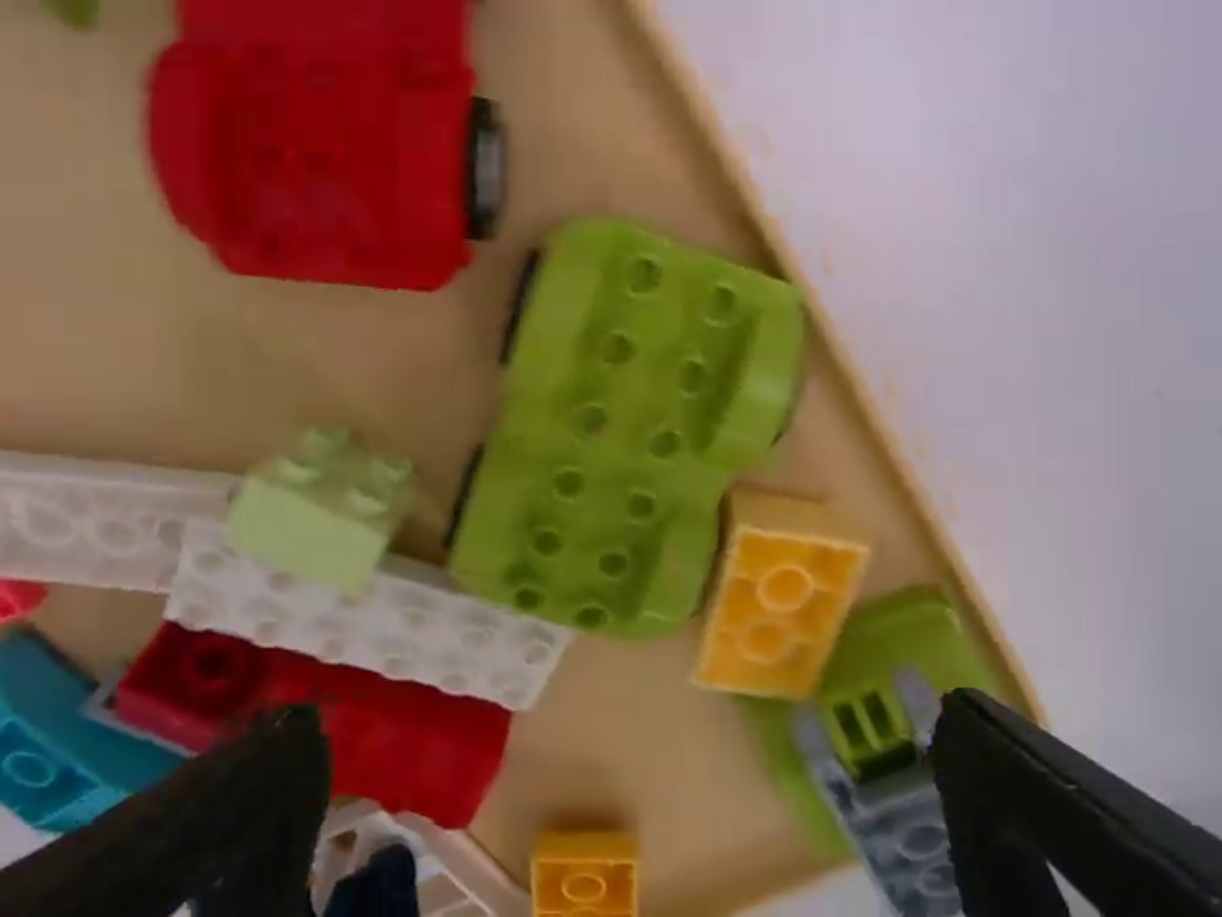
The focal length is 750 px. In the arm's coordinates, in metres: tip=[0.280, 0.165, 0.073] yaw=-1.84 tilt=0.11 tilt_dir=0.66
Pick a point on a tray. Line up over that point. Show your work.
Tray: at (671, 759)
Going straight down, the gripper lands at: (658, 489)
Error right in the image ≈ 0.003 m
Error up in the image ≈ -0.106 m
Image right, in the arm's axes = (cos(yaw), sin(yaw)) = (cos(-1.84), sin(-1.84)) = (-0.266, -0.964)
Image up, in the arm's axes = (-sin(yaw), cos(yaw)) = (0.964, -0.266)
Move = error right · image right + error up · image up = 0.003 · (-0.266, -0.964) + (-0.106) · (0.964, -0.266) = (-0.103, 0.025) m
New position = tip + move = (0.280, 0.165) + (-0.103, 0.025) = (0.177, 0.190) m
Length of the move = √((-0.103)² + 0.025²) = 0.106 m
Lined up already (within 0.02 m)? 0.106 ≥ 0.02, so no
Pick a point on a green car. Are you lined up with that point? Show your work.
Green car: at (613, 438)
Going straight down, the gripper lands at: (658, 489)
Error right in the image ≈ -0.010 m
Error up in the image ≈ 0.013 m
Image right, in the arm's axes = (cos(yaw), sin(yaw)) = (cos(-1.84), sin(-1.84)) = (-0.266, -0.964)
Image up, in the arm's axes = (-sin(yaw), cos(yaw)) = (0.964, -0.266)
Move = error right · image right + error up · image up = -0.010 · (-0.266, -0.964) + 0.013 · (0.964, -0.266) = (0.015, 0.006) m
New position = tip + move = (0.280, 0.165) + (0.015, 0.006) = (0.295, 0.171) m
Length of the move = √(0.015² + 0.006²) = 0.016 m
Lined up (within 0.02 m)? 0.016 < 0.02, so yes
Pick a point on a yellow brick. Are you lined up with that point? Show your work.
Yellow brick: at (779, 597)
Going straight down, the gripper lands at: (658, 489)
Error right in the image ≈ 0.029 m
Error up in the image ≈ -0.029 m
Image right, in the arm's axes = (cos(yaw), sin(yaw)) = (cos(-1.84), sin(-1.84)) = (-0.266, -0.964)
Image up, in the arm's axes = (-sin(yaw), cos(yaw)) = (0.964, -0.266)
Move = error right · image right + error up · image up = 0.029 · (-0.266, -0.964) + (-0.029) · (0.964, -0.266) = (-0.036, -0.020) m
New position = tip + move = (0.280, 0.165) + (-0.036, -0.020) = (0.244, 0.145) m
Length of the move = √((-0.036)² + (-0.020)²) = 0.041 m
Lined up (within 0.02 m)? 0.041 ≥ 0.02, so no
